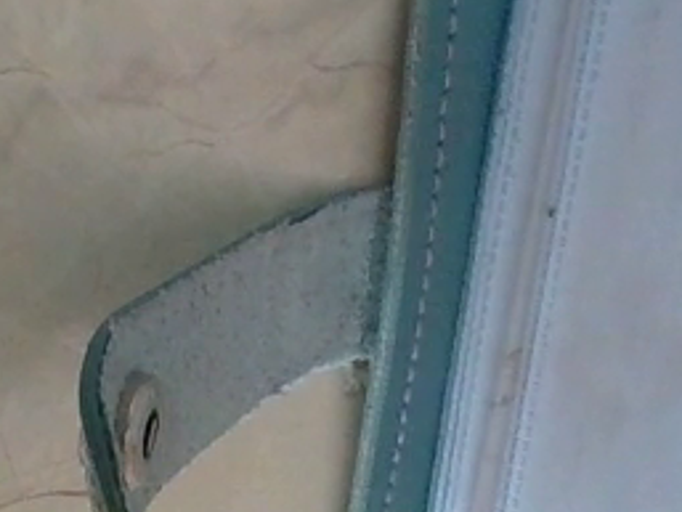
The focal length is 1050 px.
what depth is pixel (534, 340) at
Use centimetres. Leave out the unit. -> 13.1
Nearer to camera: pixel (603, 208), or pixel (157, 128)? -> pixel (157, 128)
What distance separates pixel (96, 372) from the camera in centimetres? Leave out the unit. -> 10.7
